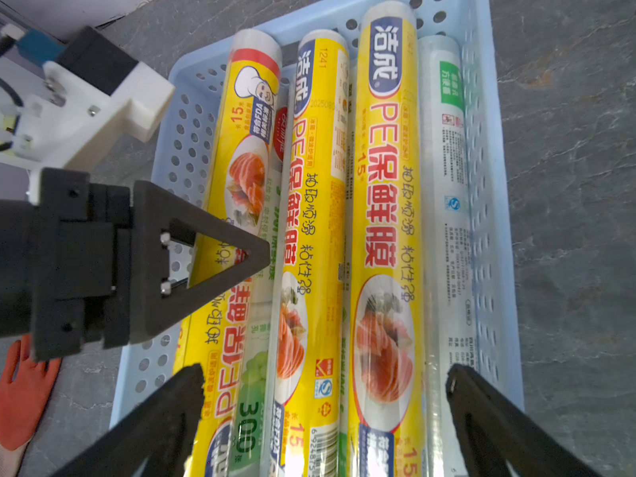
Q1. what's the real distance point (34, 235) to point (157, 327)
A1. 6 cm

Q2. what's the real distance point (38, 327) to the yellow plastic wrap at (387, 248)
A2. 14 cm

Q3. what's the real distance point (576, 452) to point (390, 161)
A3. 20 cm

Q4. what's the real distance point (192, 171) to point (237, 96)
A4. 11 cm

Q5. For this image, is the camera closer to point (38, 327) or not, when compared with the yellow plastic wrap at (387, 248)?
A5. Yes

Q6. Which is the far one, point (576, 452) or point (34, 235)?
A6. Point (576, 452)

